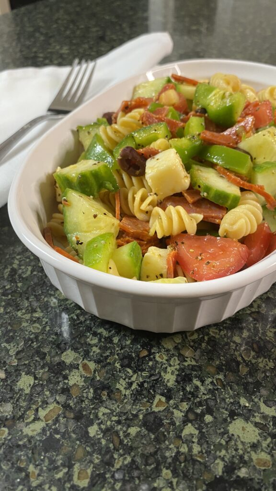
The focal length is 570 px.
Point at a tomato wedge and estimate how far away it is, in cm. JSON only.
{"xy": [209, 256], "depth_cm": 29.7}
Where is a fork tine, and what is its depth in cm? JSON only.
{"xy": [86, 82], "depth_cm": 46.8}
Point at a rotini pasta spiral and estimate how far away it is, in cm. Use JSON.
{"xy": [173, 221], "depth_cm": 31.0}
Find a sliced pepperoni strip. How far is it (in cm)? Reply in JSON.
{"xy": [198, 207], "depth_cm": 32.3}
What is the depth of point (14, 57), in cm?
56.8
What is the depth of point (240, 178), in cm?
33.0
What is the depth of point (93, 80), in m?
0.484
